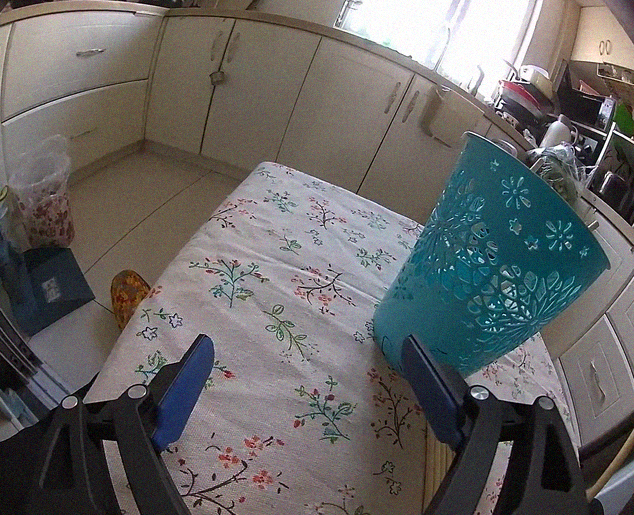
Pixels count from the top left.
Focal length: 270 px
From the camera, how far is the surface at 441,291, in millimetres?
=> Approx. 141 mm
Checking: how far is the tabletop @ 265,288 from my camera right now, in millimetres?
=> Approx. 190 mm
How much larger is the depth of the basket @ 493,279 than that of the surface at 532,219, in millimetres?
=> Approx. 22 mm
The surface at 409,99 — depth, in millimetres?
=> Approx. 830 mm
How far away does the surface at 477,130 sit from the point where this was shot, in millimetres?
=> Approx. 834 mm
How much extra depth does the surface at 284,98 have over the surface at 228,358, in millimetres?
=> Approx. 766 mm
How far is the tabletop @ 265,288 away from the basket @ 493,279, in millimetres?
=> Approx. 149 mm
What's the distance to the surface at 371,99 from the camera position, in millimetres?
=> Approx. 861 mm
